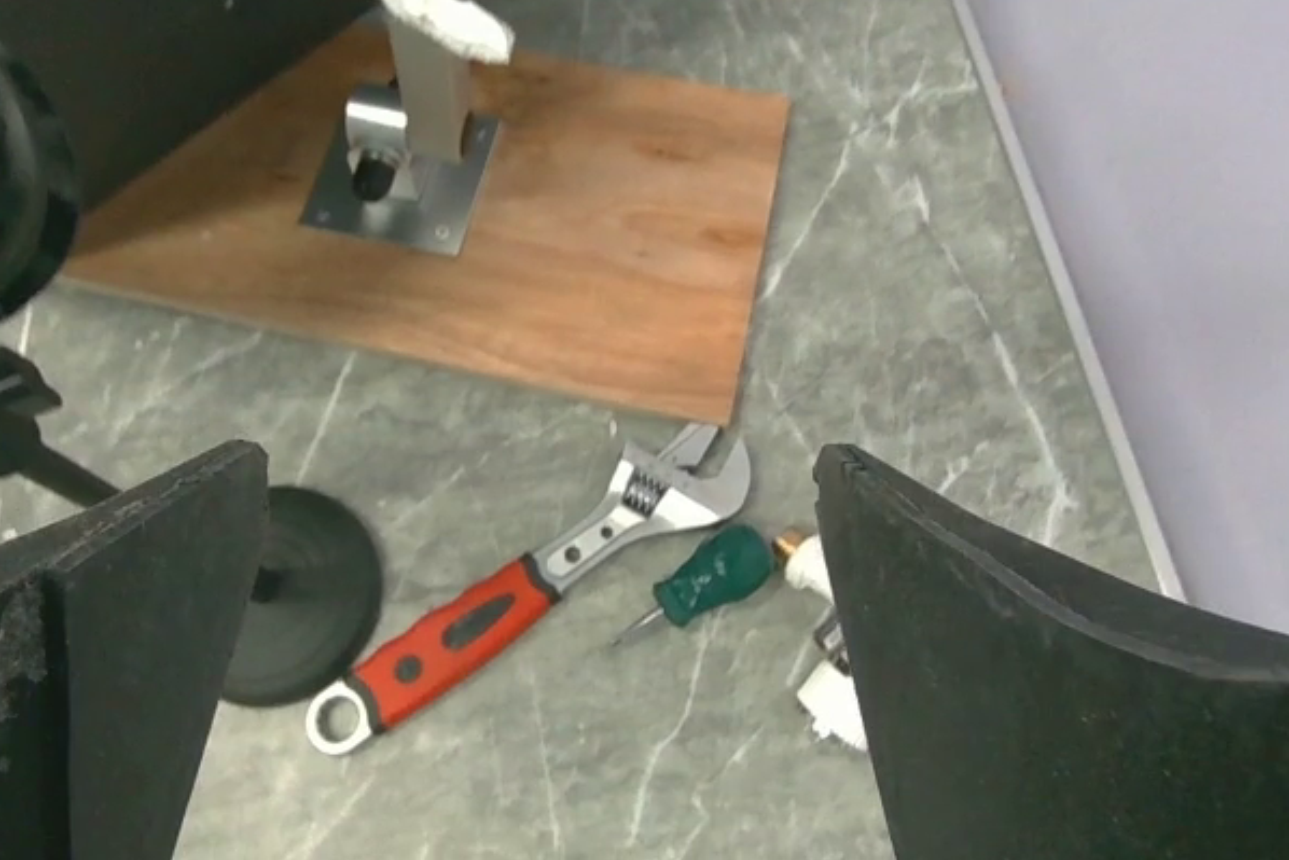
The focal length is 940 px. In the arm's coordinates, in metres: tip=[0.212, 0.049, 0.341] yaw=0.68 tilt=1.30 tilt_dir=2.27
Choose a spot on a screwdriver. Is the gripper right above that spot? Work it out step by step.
Screwdriver: pixel (727, 567)
Where the gripper would land: (599, 668)
Error right in the picture ≈ 0.062 m
Error up in the picture ≈ 0.044 m
Picture right, in the arm's axes = (cos(yaw), sin(yaw)) = (cos(0.68), sin(0.68)) = (0.778, 0.629)
Picture up, in the arm's axes = (-sin(yaw), cos(yaw)) = (-0.629, 0.778)
Move = error right × picture right + error up × picture up = 0.062 × (0.778, 0.629) + 0.044 × (-0.629, 0.778) = (0.021, 0.073) m
Goal = tip + move = (0.212, 0.049) + (0.021, 0.073) = (0.233, 0.122) m
Length of the move = √(0.021² + 0.073²) = 0.076 m
Lined up (within 0.02 m)? 0.076 ≥ 0.02, so no
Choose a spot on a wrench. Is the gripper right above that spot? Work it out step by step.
Wrench: pixel (664, 498)
Where the gripper would land: (599, 668)
Error right in the picture ≈ 0.034 m
Error up in the picture ≈ 0.082 m
Picture right, in the arm's axes = (cos(yaw), sin(yaw)) = (cos(0.68), sin(0.68)) = (0.778, 0.629)
Picture up, in the arm's axes = (-sin(yaw), cos(yaw)) = (-0.629, 0.778)
Move = error right × picture right + error up × picture up = 0.034 × (0.778, 0.629) + 0.082 × (-0.629, 0.778) = (-0.025, 0.085) m
Goal = tip + move = (0.212, 0.049) + (-0.025, 0.085) = (0.187, 0.134) m
Length of the move = √((-0.025)² + 0.085²) = 0.089 m
Lined up (within 0.02 m)? 0.089 ≥ 0.02, so no
